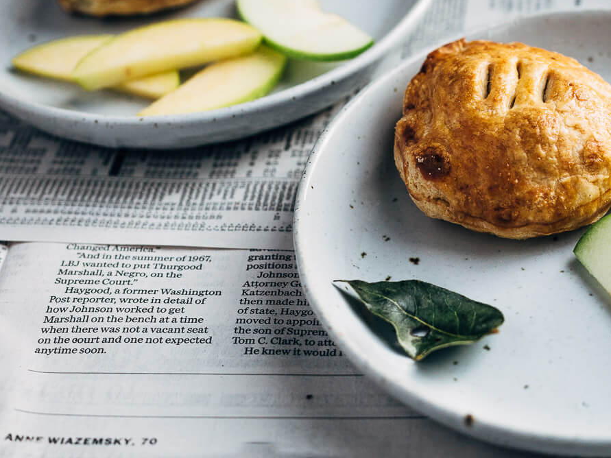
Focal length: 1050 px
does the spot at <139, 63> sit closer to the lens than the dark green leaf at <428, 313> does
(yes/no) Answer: No.
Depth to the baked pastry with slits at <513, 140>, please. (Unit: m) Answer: 0.349 m.
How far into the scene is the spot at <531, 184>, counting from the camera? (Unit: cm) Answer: 34.7 cm.
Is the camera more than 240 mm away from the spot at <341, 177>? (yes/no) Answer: Yes.
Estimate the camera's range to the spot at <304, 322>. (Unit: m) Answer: 0.366 m.
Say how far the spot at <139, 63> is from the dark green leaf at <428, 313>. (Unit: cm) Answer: 17.6 cm.
